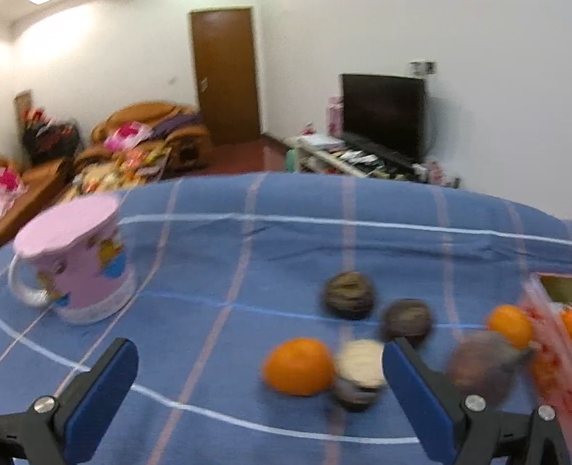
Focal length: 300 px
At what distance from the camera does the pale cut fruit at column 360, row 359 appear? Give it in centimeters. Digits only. 14.9
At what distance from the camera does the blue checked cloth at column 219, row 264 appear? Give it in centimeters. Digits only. 26.3
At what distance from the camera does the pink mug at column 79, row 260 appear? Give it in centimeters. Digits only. 17.6
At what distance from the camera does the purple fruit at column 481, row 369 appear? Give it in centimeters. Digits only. 12.5
